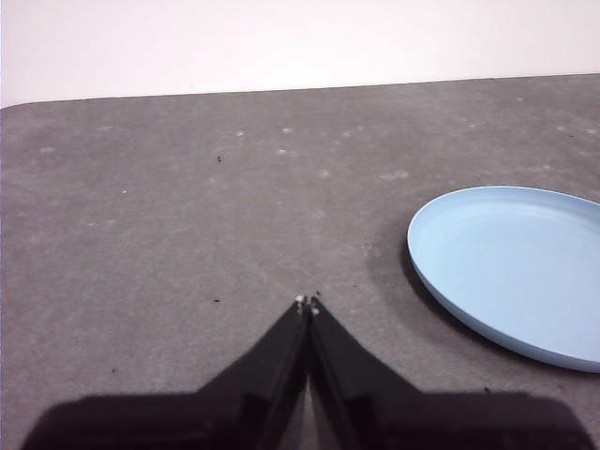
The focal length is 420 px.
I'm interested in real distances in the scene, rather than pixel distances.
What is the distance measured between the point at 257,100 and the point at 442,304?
53.4 cm

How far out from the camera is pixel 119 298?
31.0cm

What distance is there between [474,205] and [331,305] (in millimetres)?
178

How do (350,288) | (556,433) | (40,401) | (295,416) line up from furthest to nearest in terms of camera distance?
1. (350,288)
2. (40,401)
3. (295,416)
4. (556,433)

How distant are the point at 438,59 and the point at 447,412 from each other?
855 mm

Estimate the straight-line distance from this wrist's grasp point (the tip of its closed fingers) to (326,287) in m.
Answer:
0.190

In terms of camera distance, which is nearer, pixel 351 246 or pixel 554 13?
pixel 351 246

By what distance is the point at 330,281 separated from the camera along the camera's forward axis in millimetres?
327

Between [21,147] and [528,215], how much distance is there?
1.951ft

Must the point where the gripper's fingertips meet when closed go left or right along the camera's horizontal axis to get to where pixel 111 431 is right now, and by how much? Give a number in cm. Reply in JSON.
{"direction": "left", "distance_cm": 2.4}

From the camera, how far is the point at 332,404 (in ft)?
0.279

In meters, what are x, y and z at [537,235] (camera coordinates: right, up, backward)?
(0.198, -0.009, -0.368)

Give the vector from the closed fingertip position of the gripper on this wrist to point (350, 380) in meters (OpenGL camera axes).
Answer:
(0.008, -0.003, 0.050)

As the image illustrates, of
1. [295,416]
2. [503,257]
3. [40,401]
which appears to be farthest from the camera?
[503,257]

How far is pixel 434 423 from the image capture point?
2.06 inches

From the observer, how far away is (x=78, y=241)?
36.9cm

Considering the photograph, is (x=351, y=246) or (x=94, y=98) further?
(x=94, y=98)

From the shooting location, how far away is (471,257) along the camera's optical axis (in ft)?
1.134

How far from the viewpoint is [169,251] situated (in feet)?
1.175

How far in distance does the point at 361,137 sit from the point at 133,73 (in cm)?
41.6

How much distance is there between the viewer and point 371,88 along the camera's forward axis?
2.555 feet

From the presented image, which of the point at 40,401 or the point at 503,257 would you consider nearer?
the point at 40,401

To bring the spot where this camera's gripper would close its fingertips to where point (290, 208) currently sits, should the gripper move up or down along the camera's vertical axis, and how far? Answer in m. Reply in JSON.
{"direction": "up", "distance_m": 0.044}

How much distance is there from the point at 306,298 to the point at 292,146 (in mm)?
430

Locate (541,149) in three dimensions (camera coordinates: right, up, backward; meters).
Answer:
(0.298, 0.097, -0.544)

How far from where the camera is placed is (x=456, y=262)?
13.38 inches

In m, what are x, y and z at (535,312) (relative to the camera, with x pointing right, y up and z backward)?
(0.157, -0.060, -0.294)
